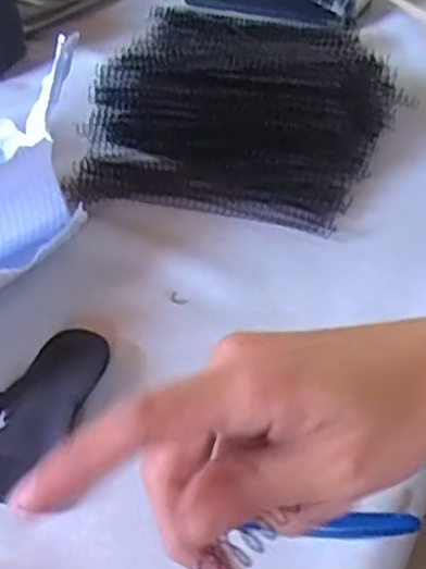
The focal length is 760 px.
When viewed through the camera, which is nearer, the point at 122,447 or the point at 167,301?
the point at 122,447

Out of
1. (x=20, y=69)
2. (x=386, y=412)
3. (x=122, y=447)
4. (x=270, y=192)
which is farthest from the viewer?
(x=20, y=69)

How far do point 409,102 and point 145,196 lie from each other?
0.252 metres

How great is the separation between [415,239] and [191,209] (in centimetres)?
16.6

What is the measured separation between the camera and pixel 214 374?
22.3 cm

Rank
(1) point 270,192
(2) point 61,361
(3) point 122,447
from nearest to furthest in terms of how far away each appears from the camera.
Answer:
(3) point 122,447 → (2) point 61,361 → (1) point 270,192

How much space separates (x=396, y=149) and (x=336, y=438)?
453 millimetres

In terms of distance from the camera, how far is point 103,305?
0.514 m

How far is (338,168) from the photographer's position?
0.596m

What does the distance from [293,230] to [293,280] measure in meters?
0.050

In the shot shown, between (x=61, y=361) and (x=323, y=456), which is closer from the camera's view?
(x=323, y=456)

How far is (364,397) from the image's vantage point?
236mm

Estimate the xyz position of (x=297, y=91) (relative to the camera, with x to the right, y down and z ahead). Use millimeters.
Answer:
(65, -150, 595)

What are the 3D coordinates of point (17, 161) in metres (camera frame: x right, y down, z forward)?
(-0.129, -0.081, 0.492)

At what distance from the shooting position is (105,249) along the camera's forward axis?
561 mm

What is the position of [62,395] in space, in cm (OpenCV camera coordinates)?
(-8.8, 6.5, 44.1)

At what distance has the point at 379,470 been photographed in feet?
0.763

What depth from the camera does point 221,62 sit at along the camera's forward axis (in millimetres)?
633

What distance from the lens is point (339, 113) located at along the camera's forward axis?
59.2 centimetres

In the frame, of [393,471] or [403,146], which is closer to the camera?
[393,471]

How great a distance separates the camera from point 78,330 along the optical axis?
18.88 inches

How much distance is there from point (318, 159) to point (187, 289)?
0.516ft

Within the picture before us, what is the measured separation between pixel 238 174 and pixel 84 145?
0.142 meters
